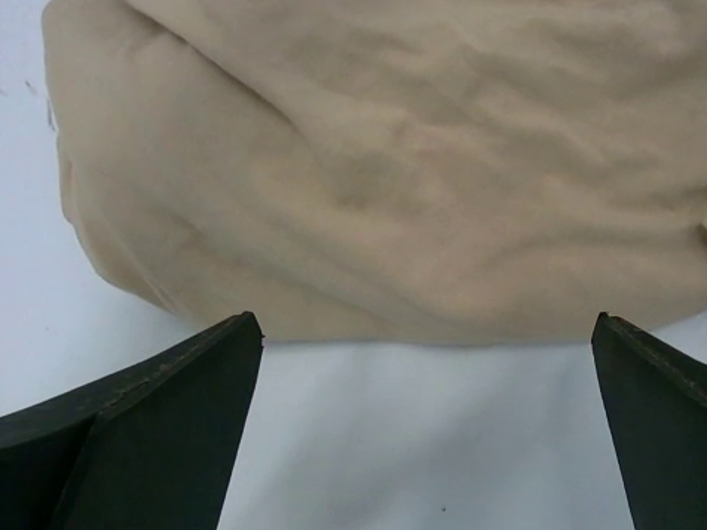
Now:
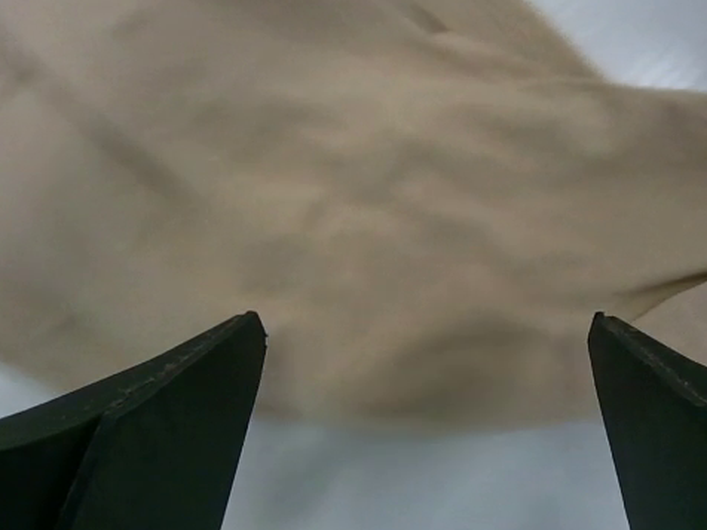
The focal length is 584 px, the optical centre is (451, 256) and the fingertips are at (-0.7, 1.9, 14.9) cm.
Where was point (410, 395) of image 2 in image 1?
[495, 304]
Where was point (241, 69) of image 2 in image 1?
[329, 6]
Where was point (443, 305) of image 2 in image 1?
[524, 214]
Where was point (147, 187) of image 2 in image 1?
[253, 113]
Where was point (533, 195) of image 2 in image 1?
[608, 102]
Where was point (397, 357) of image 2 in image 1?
[481, 266]
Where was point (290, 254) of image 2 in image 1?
[379, 169]
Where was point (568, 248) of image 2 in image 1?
[645, 150]
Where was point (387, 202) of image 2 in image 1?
[467, 118]
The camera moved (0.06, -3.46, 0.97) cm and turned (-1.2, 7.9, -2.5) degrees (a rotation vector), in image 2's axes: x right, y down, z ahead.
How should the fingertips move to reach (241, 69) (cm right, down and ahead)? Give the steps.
Same point in image 1: (329, 6)
Lens distortion: small
With the camera's turn undone = (329, 6) rotated by (1.2, -7.9, 2.5) degrees = (252, -26)
Parallax in y = -26 - 69 = -95 px
Pixels from centre = -26 - 256 = -282 px
Depth = (focal length * move down - pixels from centre * move ahead) / parallax = (584 * (-3.46) - (-282) * 0.97) / (-95) = (-2020.64 - (-273.54)) / (-95) = -1747.1 / (-95) = 18.4 cm
Right of the camera = (x - centre x) * depth / focal length = (241 - 451) * 18.4 / 584 = -6.6 cm
Down from the camera = (y - centre y) * depth / focal length = (69 - 256) * 18.4 / 584 = -5.9 cm
From the fingertips = (right, down, depth) - fingertips = (-6.6, -5.9, 18.4) - (-0.7, 1.9, 14.9) = (-5.9, -7.8, 3.5) cm
Would the fingertips close on that exact spot? no
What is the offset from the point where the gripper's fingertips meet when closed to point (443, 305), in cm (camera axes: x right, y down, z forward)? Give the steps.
Same point in image 1: (524, 214)
Lens distortion: small
With the camera's turn undone = (524, 214) rotated by (1.2, -7.9, 2.5) degrees = (445, 204)
Parallax in y = 204 - 305 = -101 px
Pixels from centre = 204 - 256 = -52 px
Depth = (focal length * move down - pixels from centre * move ahead) / parallax = (584 * (-3.46) - (-52) * 0.97) / (-101) = (-2020.64 - (-50.44)) / (-101) = -1970.2 / (-101) = 19.5 cm
Right of the camera = (x - centre x) * depth / focal length = (443 - 451) * 19.5 / 584 = -0.3 cm
Down from the camera = (y - centre y) * depth / focal length = (305 - 256) * 19.5 / 584 = 1.6 cm
From the fingertips = (right, down, depth) - fingertips = (-0.3, 1.6, 19.5) - (-0.7, 1.9, 14.9) = (0.4, -0.3, 4.6) cm
Would the fingertips close on that exact spot? no
